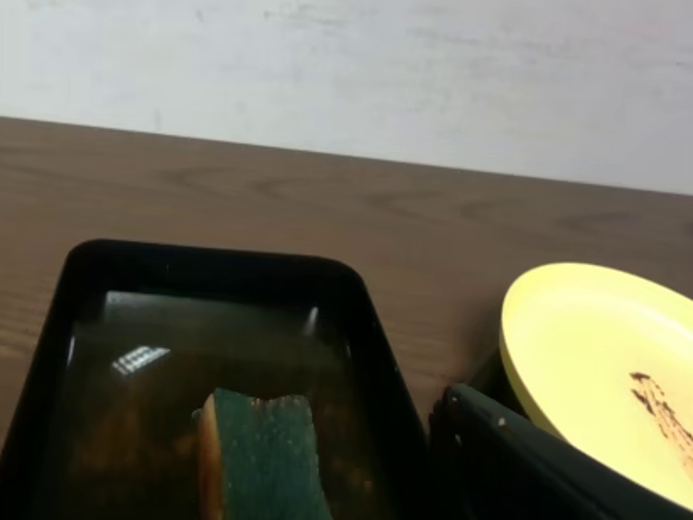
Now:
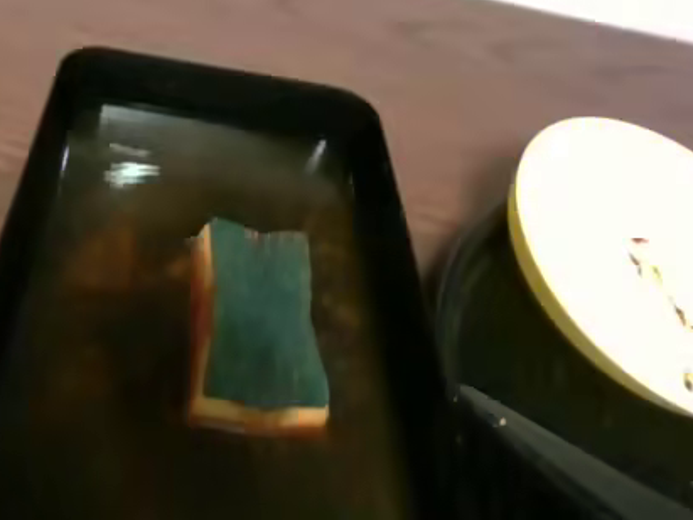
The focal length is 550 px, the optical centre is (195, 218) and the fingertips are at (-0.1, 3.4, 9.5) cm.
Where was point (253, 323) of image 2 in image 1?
[263, 494]
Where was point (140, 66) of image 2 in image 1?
[140, 254]
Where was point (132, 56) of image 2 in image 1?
[132, 245]
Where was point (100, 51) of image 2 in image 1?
[103, 243]
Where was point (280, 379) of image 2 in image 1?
out of view
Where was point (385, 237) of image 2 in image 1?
[385, 395]
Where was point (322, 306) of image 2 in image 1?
[334, 470]
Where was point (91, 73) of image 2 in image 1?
[95, 264]
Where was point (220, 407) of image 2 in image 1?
out of view
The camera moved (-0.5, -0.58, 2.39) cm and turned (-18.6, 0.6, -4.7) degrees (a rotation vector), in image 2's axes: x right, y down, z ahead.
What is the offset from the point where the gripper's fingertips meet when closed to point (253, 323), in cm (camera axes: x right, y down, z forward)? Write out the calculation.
In image 1: (263, 494)
Lens distortion: small
Without the rotation = (263, 494) rotated by (18.6, -0.6, 4.7) degrees = (237, 300)
Disparity in y = 300 - 323 = -23 px
Pixels from centre = 300 - 218 = 82 px
Depth = (focal length * move down - pixels from centre * move ahead) / disparity = (550 * (-0.58) - 82 * 2.39) / (-23) = (-319 - 195.98) / (-23) = -514.98 / (-23) = 22.4 cm
Right of the camera = (x - centre x) * depth / focal length = (253 - 195) * 22.4 / 550 = 2.4 cm
Down from the camera = (y - centre y) * depth / focal length = (323 - 218) * 22.4 / 550 = 4.3 cm
Offset = (right, down, depth) - fingertips = (2.4, 4.3, 22.4) - (-0.1, 3.4, 9.5) = (2.5, 0.9, 12.9) cm
Would closing now pinch that exact spot? no
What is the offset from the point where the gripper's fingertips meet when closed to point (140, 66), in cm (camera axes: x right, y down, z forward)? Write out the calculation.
In image 1: (140, 254)
Lens distortion: small
Without the rotation = (140, 254) rotated by (18.6, -0.6, 4.7) degrees = (137, 67)
Disparity in x = 137 - 140 = -3 px, too small to triangulate
Depth: about 32.2 cm
Right of the camera = (x - centre x) * depth / focal length = (140 - 195) * 32.2 / 550 = -3.2 cm
Down from the camera = (y - centre y) * depth / focal length = (66 - 218) * 32.2 / 550 = -8.9 cm
Offset = (right, down, depth) - fingertips = (-3.2, -8.9, 32.2) - (-0.1, 3.4, 9.5) = (-3.1, -12.3, 22.7) cm
Would closing now pinch that exact spot? no
